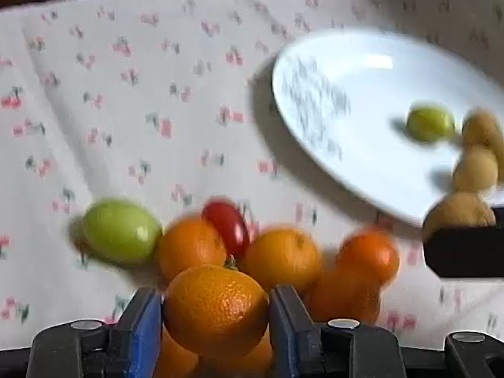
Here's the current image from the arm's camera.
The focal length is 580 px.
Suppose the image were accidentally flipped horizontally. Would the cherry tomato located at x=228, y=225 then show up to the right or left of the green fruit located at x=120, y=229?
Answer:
left
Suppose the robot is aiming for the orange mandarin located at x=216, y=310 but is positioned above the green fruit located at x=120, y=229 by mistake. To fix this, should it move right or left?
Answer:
right
